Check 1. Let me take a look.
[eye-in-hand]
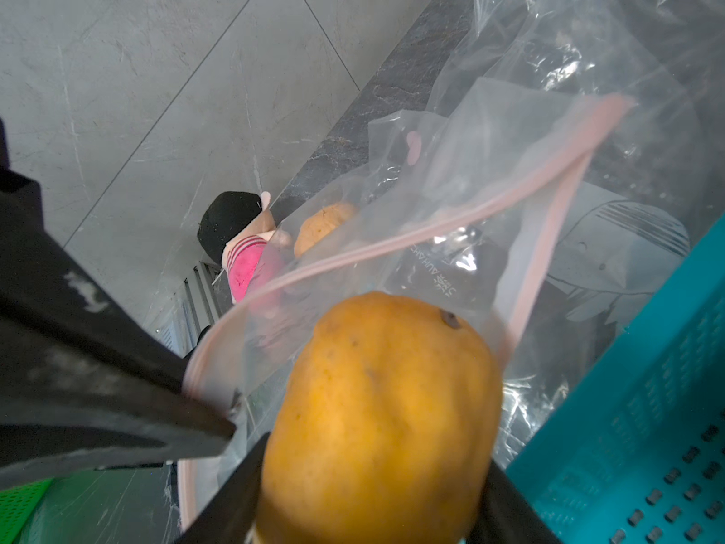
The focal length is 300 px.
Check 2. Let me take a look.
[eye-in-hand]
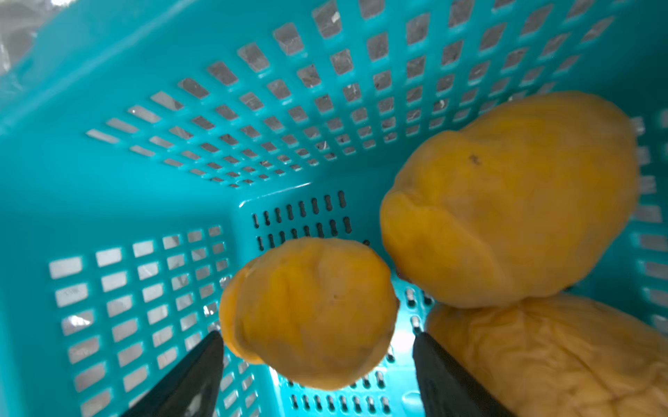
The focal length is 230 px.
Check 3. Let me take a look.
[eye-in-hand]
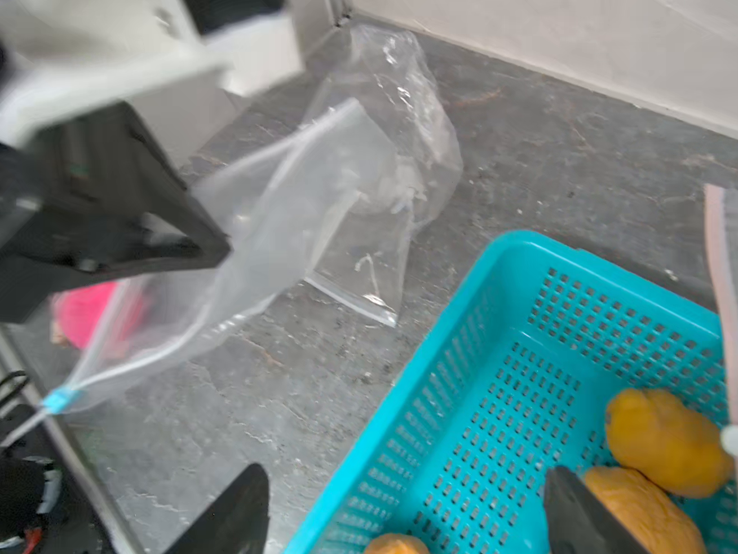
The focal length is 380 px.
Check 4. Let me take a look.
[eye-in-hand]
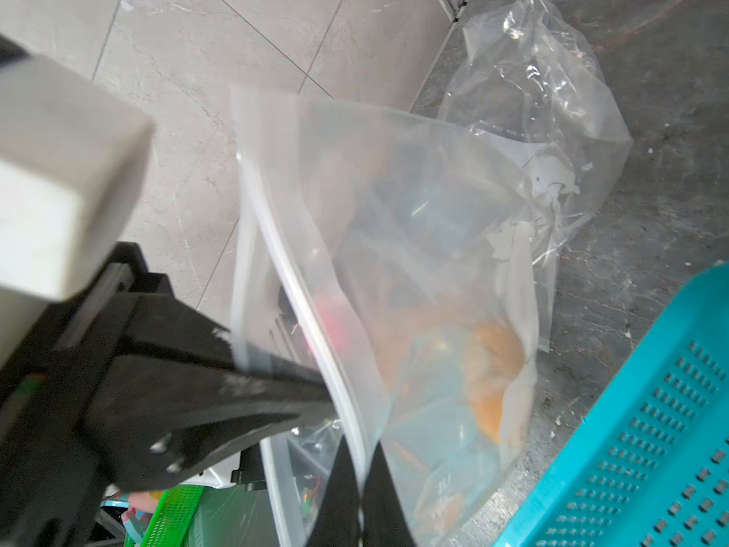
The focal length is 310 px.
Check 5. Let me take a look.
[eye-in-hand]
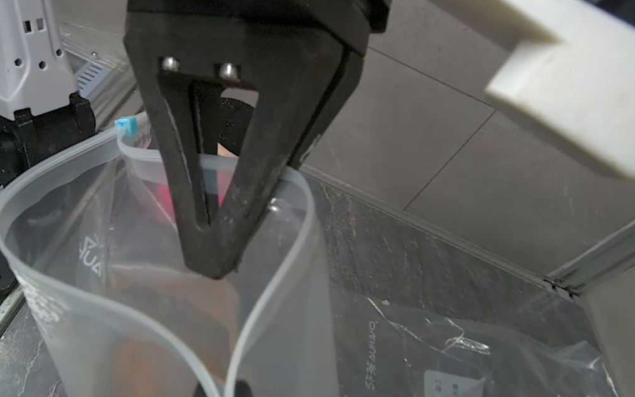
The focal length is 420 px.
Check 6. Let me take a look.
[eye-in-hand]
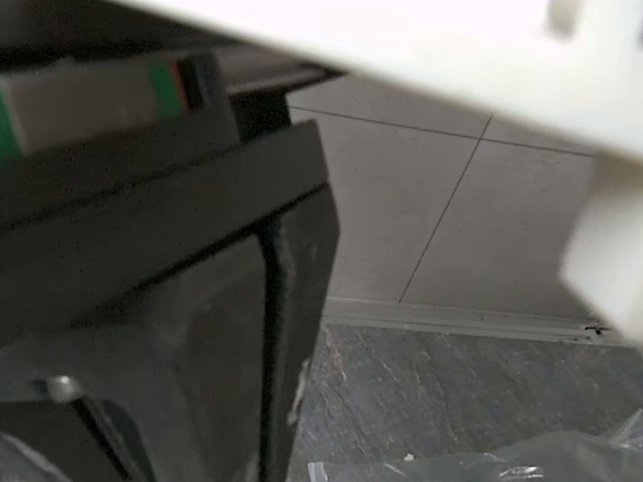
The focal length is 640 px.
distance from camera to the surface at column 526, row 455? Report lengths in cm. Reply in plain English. The depth of the surface at column 526, row 455 is 52.7 cm.
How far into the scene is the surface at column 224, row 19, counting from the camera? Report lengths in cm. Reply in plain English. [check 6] From where the picture was taken, the surface at column 224, row 19 is about 5.3 cm away.
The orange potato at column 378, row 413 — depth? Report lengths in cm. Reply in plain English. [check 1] The camera's distance to the orange potato at column 378, row 413 comes out to 6.3 cm.
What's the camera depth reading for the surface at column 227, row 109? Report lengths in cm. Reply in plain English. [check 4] The camera sees the surface at column 227, row 109 at a depth of 51.4 cm.
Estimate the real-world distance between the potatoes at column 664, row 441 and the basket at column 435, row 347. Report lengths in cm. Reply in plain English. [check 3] A string stretched from the potatoes at column 664, row 441 to the basket at column 435, row 347 would measure 17.2 cm.
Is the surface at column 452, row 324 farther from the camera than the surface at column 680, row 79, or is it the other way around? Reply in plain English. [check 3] Between the surface at column 452, row 324 and the surface at column 680, row 79, the one lying at greater depth is the surface at column 680, row 79.
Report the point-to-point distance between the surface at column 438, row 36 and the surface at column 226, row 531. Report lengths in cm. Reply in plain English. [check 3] The distance of the surface at column 438, row 36 from the surface at column 226, row 531 is about 72.7 cm.
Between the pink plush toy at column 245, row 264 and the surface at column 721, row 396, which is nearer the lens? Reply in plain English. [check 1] Comparing how far the surface at column 721, row 396 and the pink plush toy at column 245, row 264 are from the camera, the nearer is the surface at column 721, row 396.
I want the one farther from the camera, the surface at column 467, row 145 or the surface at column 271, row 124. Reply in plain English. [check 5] As for the surface at column 467, row 145 and the surface at column 271, row 124, the farther away is the surface at column 467, row 145.
